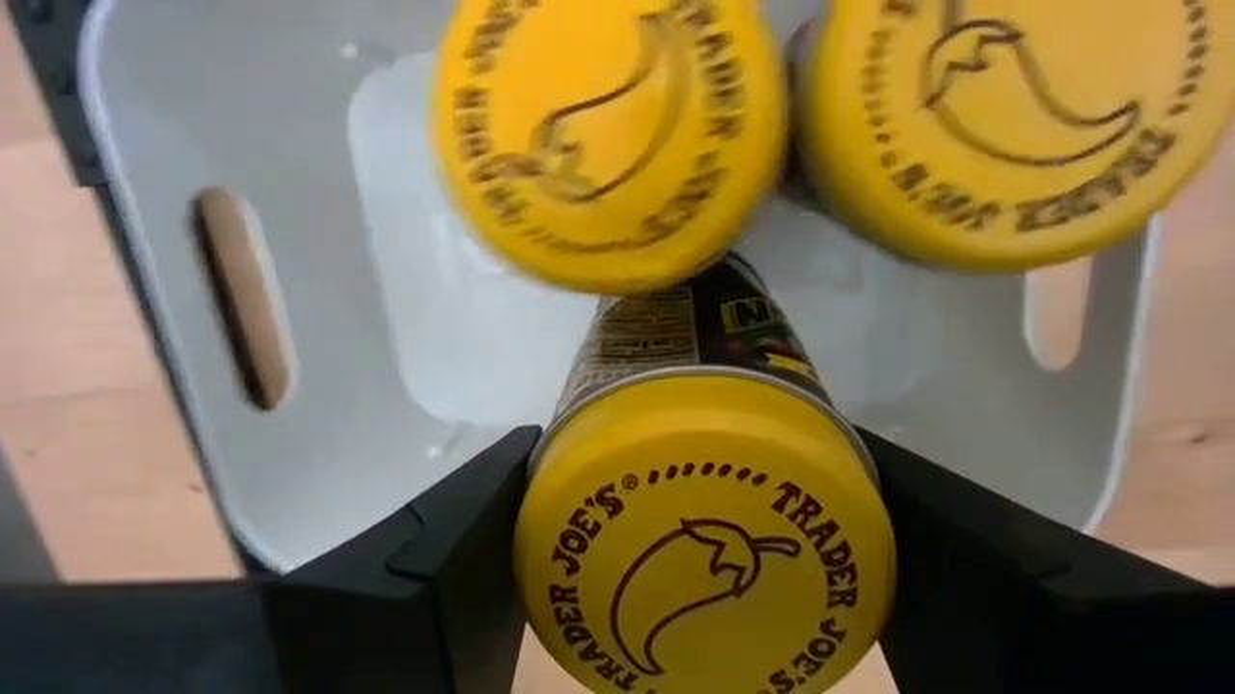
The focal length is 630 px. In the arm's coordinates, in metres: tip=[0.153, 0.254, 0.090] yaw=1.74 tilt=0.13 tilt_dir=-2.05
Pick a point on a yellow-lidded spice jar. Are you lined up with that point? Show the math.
Yellow-lidded spice jar: pixel (705, 531)
Spot straight below the gripper: (680, 462)
Offset right in the image ~ 0.003 m
Offset up in the image ~ 0.009 m (measured in the arm's xy plane; from this camera angle, the point appears below the landing spot)
Image right, in the arm's axes = (cos(yaw), sin(yaw)) = (cos(1.74), sin(1.74)) = (-0.168, 0.986)
Image up, in the arm's axes = (-sin(yaw), cos(yaw)) = (-0.986, -0.168)
Move = offset right * image right + offset up * image up = 0.003 * (-0.168, 0.986) + 0.009 * (-0.986, -0.168) = (-0.009, 0.001) m
New position = tip + move = (0.153, 0.254) + (-0.009, 0.001) = (0.144, 0.255) m
Distance to move = sqrt((-0.009)**2 + 0.001**2) = 0.009 m
Lined up (within 0.02 m)? 0.009 < 0.02, so yes
